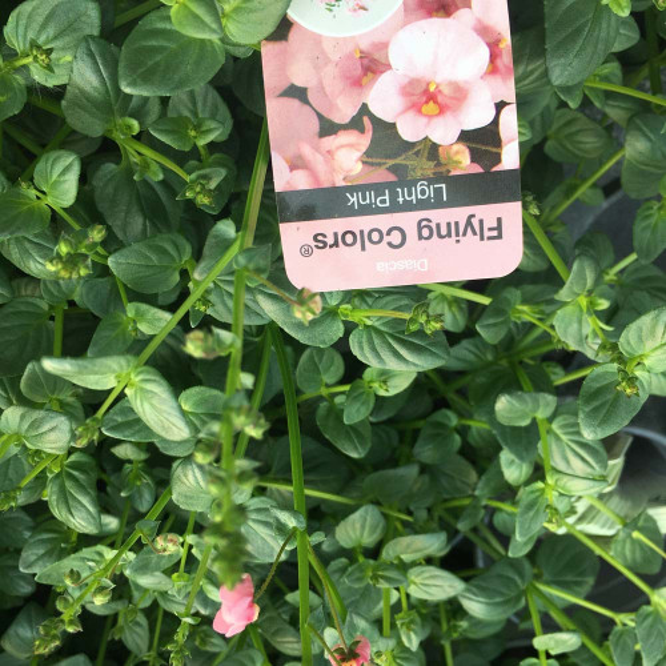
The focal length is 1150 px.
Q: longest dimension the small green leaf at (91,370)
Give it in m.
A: Looks like 0.018 m.
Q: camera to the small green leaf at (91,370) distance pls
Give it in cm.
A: That's 24.1 cm.
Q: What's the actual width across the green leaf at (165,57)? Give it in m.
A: Roughly 0.019 m.
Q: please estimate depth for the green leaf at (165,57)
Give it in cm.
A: About 25.5 cm from the camera.
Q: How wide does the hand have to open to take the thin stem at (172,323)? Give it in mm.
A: Just about 2 mm.
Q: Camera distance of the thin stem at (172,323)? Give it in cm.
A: Roughly 25.1 cm.
